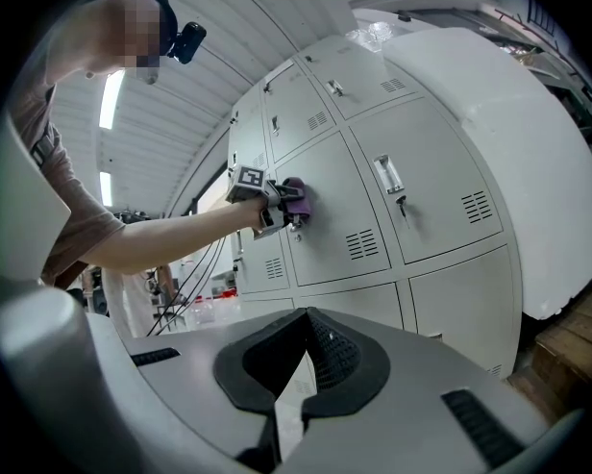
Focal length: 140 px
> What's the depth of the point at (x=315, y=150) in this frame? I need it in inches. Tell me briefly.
The distance between the lens and the point at (x=315, y=150) is 16.4 inches.
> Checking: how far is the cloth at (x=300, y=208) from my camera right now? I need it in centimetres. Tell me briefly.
In this image, the depth of the cloth at (x=300, y=208) is roughly 38.1 centimetres.
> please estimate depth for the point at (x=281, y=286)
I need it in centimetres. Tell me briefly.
From the lens, the point at (x=281, y=286) is about 45.1 centimetres away.
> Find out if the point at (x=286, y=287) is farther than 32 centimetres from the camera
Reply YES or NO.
YES.
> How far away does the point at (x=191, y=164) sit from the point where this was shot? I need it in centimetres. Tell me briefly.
The range from the camera to the point at (x=191, y=164) is 233.0 centimetres.
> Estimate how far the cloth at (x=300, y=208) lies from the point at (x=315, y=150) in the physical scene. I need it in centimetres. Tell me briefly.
A string stretched from the point at (x=315, y=150) to the cloth at (x=300, y=208) would measure 20.7 centimetres.
